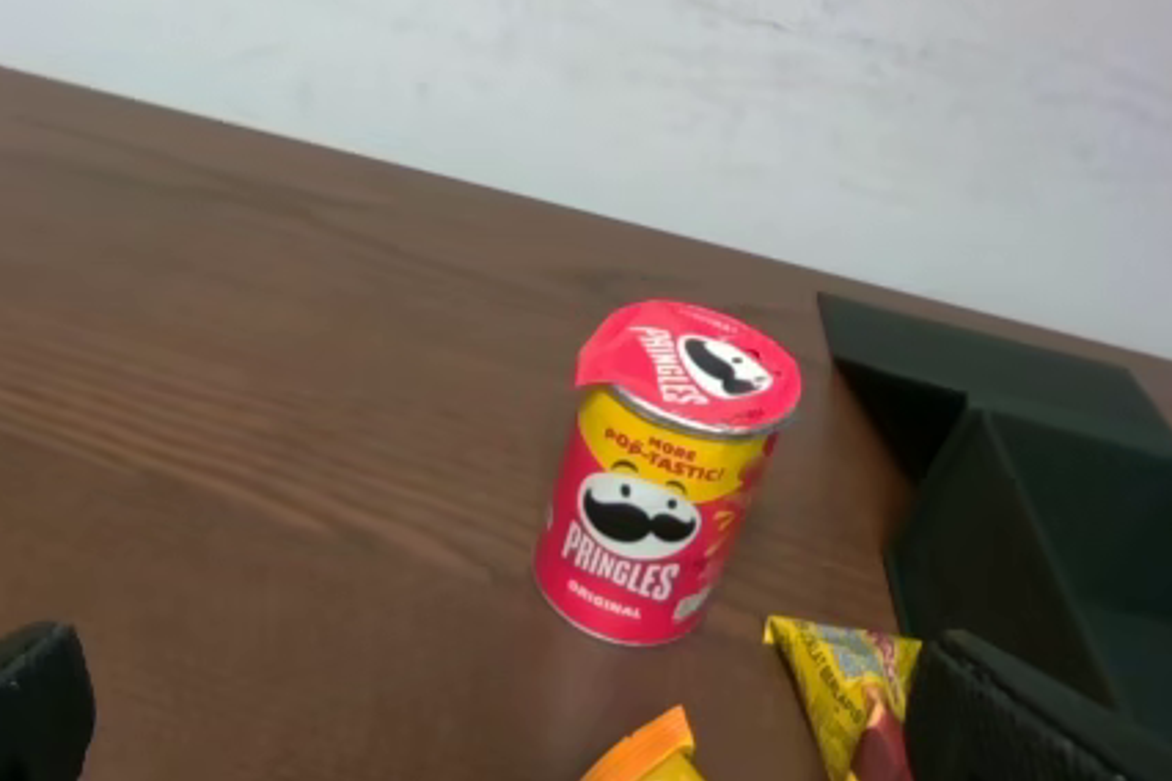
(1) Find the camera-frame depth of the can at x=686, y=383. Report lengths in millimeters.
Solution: Around 274 mm
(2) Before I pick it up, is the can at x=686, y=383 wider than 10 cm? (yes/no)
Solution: No
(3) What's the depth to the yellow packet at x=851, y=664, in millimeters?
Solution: Around 284 mm
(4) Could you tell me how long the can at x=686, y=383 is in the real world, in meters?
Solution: Around 0.117 m
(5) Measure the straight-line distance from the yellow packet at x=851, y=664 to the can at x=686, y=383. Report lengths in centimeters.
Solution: Around 10.6 cm
